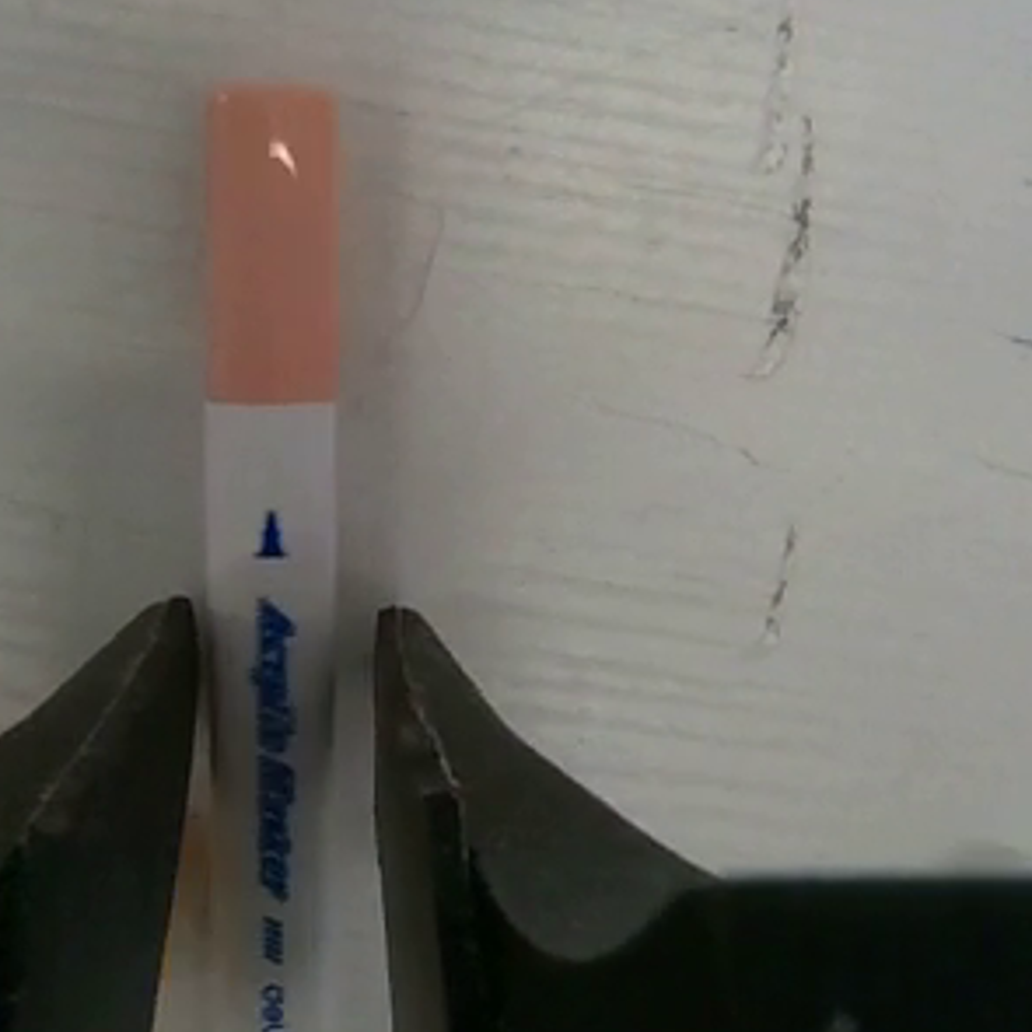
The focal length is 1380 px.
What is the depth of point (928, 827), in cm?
15.9
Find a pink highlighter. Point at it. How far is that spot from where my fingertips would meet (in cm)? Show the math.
Where the fingertips would meet: pixel (282, 642), depth: about 14.9 cm
Pink highlighter: pixel (274, 162), depth: about 12.9 cm
Ahead = object depth - fingertip depth = 12.9 - 14.9 = -2.0 cm
Right of the fingertips: about 0.0 cm
Down from the fingertips: about -4.7 cm
Total distance = sqrt(ahead^2 + right^2 + down^2) = sqrt((-2.0)^2 + 0.0^2 + (-4.7)^2) = 5.1 cm
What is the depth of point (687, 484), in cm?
14.8
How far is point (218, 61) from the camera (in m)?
0.135
